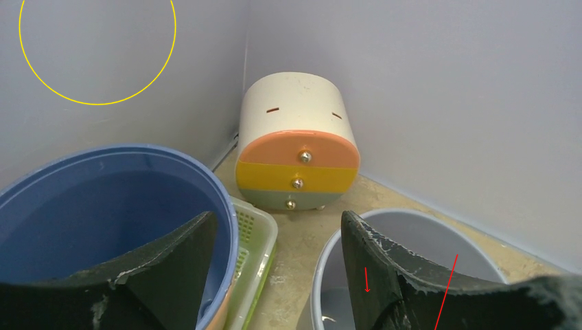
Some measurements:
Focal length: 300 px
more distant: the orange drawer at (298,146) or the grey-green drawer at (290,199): the grey-green drawer
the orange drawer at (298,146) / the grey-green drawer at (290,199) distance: 6 inches
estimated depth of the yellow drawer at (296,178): 22 inches
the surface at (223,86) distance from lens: 26 inches
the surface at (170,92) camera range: 20 inches
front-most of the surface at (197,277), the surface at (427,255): the surface at (197,277)
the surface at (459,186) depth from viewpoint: 27 inches
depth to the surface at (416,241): 17 inches
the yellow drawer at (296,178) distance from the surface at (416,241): 9 inches
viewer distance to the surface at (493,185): 25 inches
